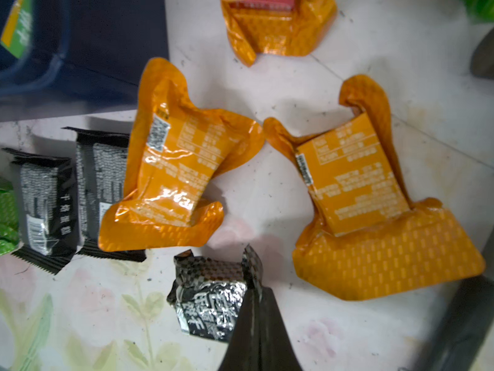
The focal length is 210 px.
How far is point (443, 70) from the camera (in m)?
0.087
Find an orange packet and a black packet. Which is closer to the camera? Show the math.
Orange packet: at (190, 143), depth ≈ 9.4 cm
Black packet: at (43, 179), depth ≈ 13.5 cm
Comparison: 9.4 < 13.5
Closer: orange packet
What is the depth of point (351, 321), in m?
0.113
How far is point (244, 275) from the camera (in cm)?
10.3
